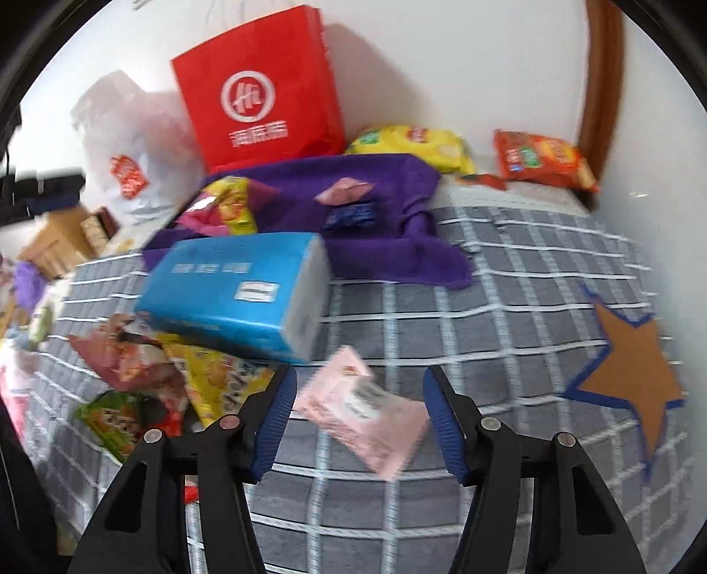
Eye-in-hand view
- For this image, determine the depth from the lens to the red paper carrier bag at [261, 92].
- approx. 10.8 inches
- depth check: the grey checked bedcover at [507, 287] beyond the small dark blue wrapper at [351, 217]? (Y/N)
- N
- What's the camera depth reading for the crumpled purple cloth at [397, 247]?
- approx. 8.1 inches
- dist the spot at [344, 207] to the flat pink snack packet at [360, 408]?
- approx. 8.1 inches
